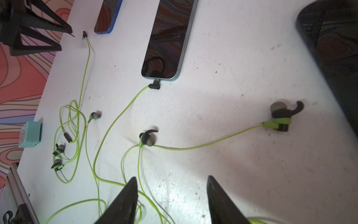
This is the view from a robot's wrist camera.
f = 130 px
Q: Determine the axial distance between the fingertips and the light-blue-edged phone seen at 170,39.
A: The light-blue-edged phone seen at 170,39 is 16.3 cm ahead.
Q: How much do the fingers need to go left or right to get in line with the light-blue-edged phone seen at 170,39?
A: Roughly 0.6 cm left for the light-blue-edged phone seen at 170,39.
